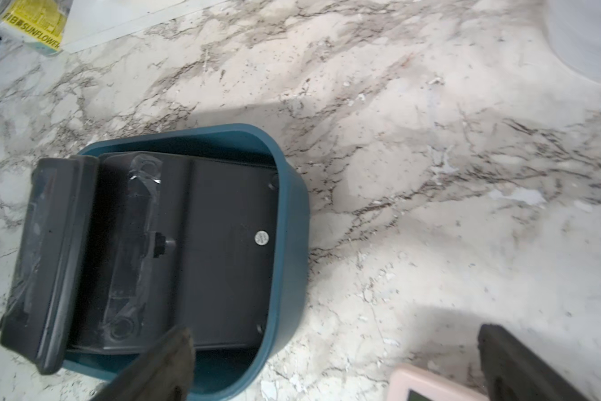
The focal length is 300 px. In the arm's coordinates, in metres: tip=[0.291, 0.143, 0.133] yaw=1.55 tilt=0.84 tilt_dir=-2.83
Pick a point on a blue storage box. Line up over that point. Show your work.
Blue storage box: pixel (217, 386)
Going straight down, the gripper lands at: (394, 311)
Offset right in the picture ≈ -0.095 m
Offset up in the picture ≈ -0.037 m
Picture right, in the arm's axes = (cos(yaw), sin(yaw)) = (cos(1.55), sin(1.55)) = (0.021, 1.000)
Picture up, in the arm's axes = (-sin(yaw), cos(yaw)) = (-1.000, 0.021)
Move = offset right × picture right + offset up × picture up = -0.095 × (0.021, 1.000) + (-0.037) × (-1.000, 0.021) = (0.035, -0.096) m
New position = tip + move = (0.291, 0.143) + (0.035, -0.096) = (0.326, 0.047) m
Length of the move = √(0.035² + (-0.096)²) = 0.102 m
Lined up before the move (within 0.02 m)? 0.102 ≥ 0.02, so no
